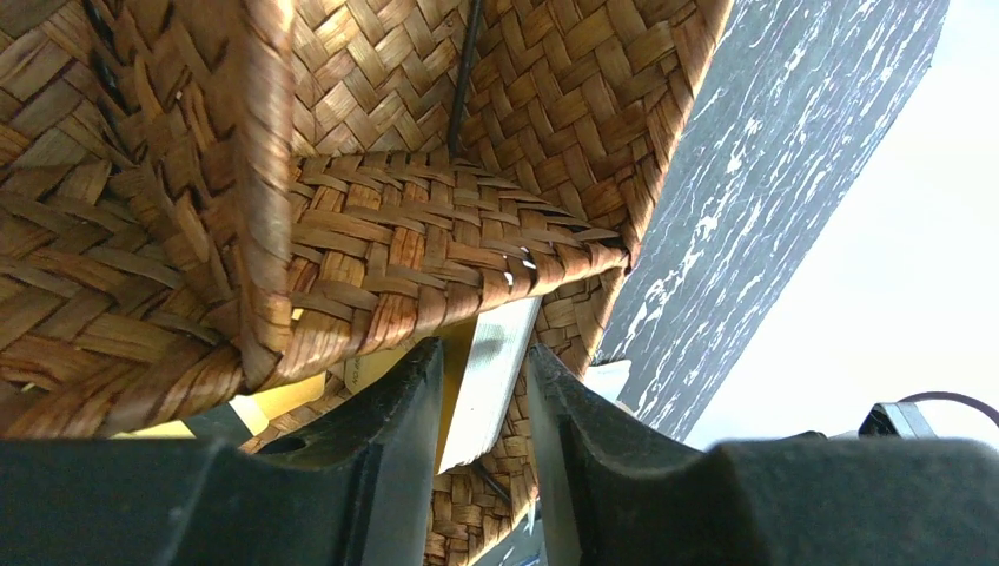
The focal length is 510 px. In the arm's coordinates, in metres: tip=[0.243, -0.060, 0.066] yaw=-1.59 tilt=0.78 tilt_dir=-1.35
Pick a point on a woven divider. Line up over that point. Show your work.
Woven divider: at (50, 117)
Where the gripper would land: (482, 348)
Error right in the image: about -0.064 m
Error up in the image: about 0.071 m
Image right, in the arm's axes = (cos(yaw), sin(yaw)) = (cos(-1.59), sin(-1.59)) = (-0.019, -1.000)
Image up, in the arm's axes = (-sin(yaw), cos(yaw)) = (1.000, -0.019)
Move = error right * image right + error up * image up = -0.064 * (-0.019, -1.000) + 0.071 * (1.000, -0.019) = (0.072, 0.063) m
Target = tip + move = (0.243, -0.060) + (0.072, 0.063) = (0.315, 0.003) m
Distance to move = sqrt(0.072^2 + 0.063^2) = 0.096 m
Lined up before moving (within 0.02 m)? 0.096 >= 0.02, so no
